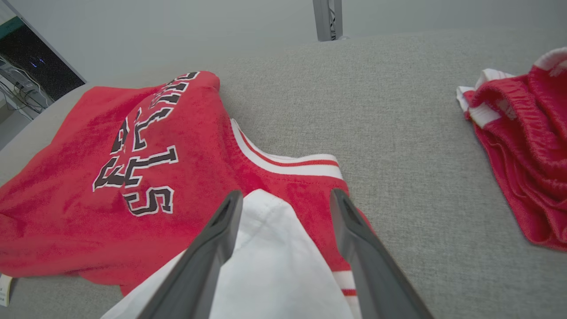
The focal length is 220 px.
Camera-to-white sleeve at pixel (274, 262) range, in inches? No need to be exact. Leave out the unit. 5
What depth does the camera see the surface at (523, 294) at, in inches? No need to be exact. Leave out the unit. 4
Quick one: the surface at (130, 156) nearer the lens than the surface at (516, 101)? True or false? False.
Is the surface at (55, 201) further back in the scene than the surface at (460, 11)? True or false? False.
